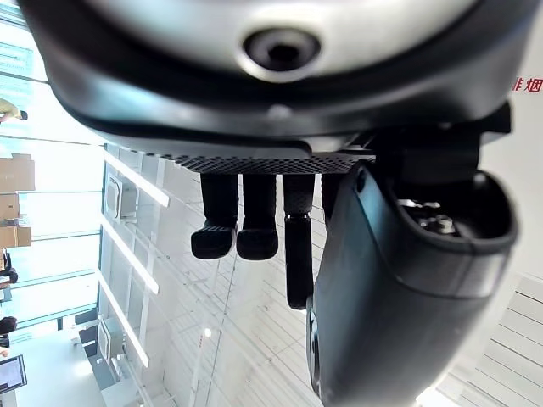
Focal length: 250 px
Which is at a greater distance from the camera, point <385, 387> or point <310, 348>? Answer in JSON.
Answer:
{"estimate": "point <310, 348>"}
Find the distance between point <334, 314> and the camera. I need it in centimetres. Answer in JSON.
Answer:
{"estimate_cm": 6.4}
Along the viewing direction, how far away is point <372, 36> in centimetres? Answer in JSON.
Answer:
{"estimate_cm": 3.9}
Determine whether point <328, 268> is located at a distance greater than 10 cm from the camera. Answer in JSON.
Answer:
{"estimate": false}
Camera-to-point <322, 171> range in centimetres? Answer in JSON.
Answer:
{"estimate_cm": 10.7}
